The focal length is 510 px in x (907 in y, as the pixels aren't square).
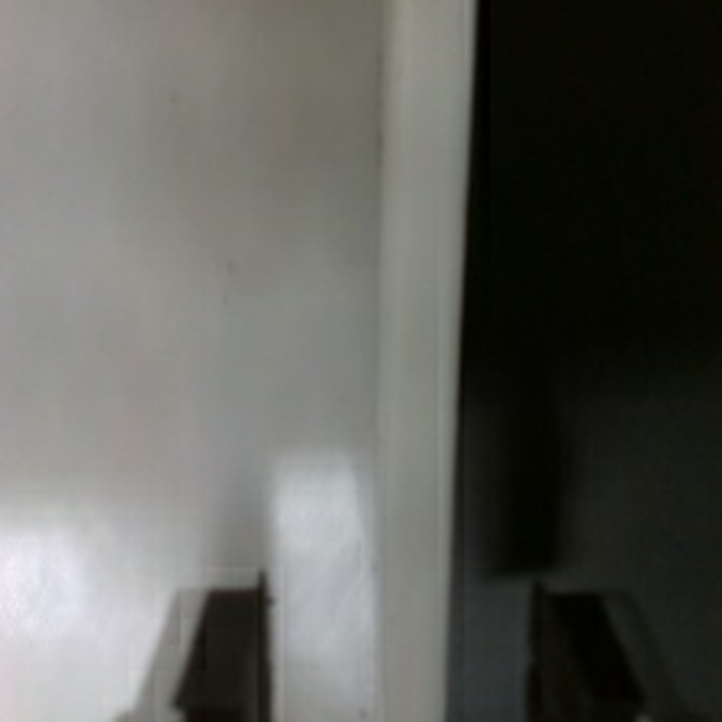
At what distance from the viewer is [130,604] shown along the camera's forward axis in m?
0.096

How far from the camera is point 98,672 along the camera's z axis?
0.321ft

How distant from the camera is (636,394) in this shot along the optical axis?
0.306 feet

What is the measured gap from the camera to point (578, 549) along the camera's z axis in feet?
0.322
